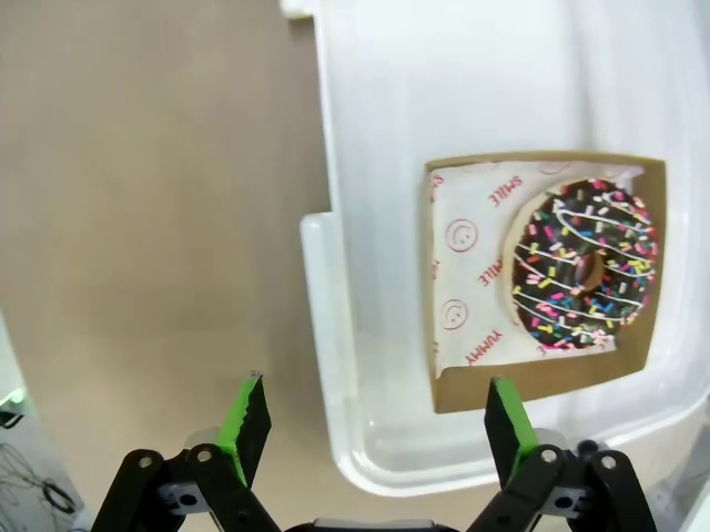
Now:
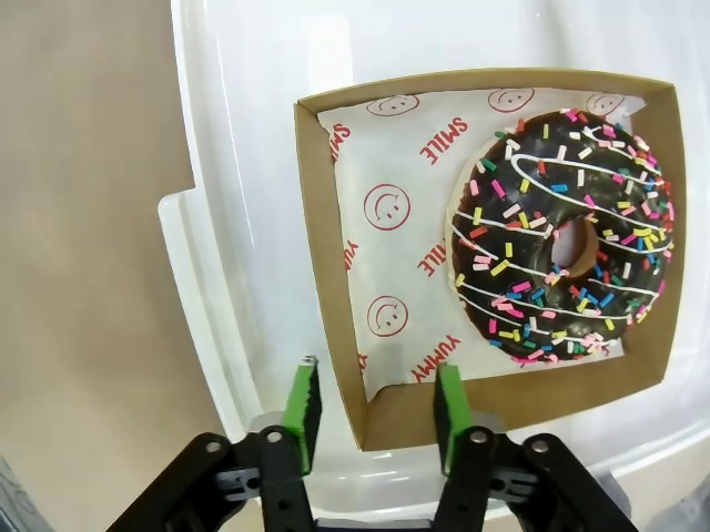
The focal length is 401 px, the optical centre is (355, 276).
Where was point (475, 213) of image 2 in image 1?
[532, 246]
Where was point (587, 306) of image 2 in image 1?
[595, 310]
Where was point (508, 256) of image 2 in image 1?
[551, 276]
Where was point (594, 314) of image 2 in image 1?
[599, 316]
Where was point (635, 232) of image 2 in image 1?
[629, 262]
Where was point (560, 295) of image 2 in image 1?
[579, 302]
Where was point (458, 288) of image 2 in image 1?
[514, 295]
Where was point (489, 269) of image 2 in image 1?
[538, 284]
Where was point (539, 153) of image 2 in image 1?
[574, 209]
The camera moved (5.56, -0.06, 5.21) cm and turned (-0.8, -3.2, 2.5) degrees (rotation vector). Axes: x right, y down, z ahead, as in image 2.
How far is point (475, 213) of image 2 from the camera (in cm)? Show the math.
In image 1: (532, 246)
Lens distortion: too large to triangulate
Estimated depth ~ 12.0 cm
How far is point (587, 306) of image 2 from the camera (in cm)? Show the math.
In image 1: (595, 310)
Lens distortion: too large to triangulate
Estimated depth ~ 12.6 cm
